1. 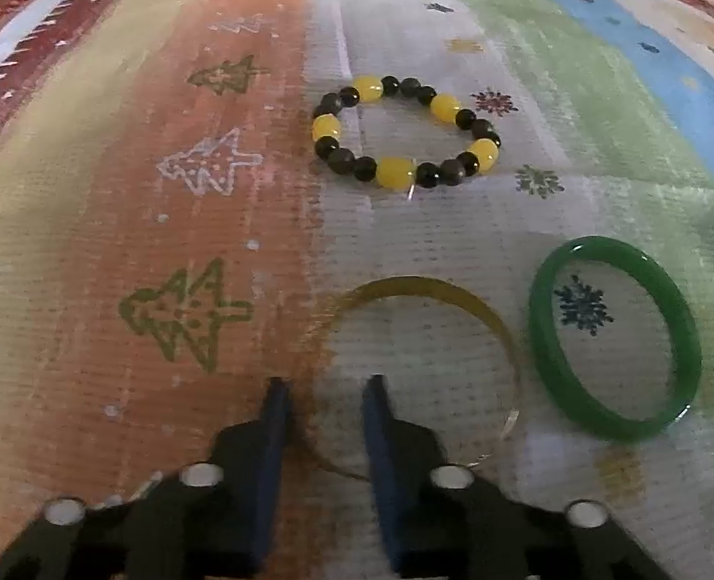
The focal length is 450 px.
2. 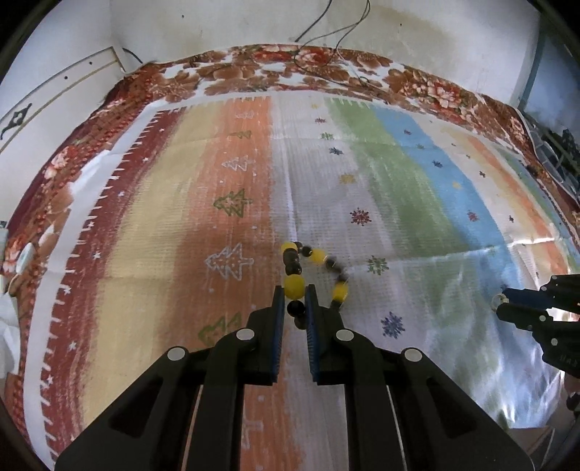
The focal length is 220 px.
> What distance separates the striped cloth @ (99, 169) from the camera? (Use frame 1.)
6.5 inches
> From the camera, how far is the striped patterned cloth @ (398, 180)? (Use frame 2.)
10.8 inches
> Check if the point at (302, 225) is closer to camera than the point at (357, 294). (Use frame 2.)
No
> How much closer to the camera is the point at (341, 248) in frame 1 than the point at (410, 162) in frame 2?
6.3 inches
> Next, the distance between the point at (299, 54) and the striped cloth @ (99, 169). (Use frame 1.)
4.9 inches
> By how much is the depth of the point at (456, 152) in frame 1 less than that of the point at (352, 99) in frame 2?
10.7 inches
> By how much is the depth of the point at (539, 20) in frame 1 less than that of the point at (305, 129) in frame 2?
2.1 inches
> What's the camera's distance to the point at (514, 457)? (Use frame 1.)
4.3 inches
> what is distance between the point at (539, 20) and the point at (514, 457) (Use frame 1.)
12.6 inches
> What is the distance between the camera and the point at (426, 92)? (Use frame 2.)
22.9 inches
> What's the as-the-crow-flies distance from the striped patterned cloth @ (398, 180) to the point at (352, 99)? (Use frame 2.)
12.3 inches
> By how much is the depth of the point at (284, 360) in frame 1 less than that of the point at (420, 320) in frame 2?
1.7 inches
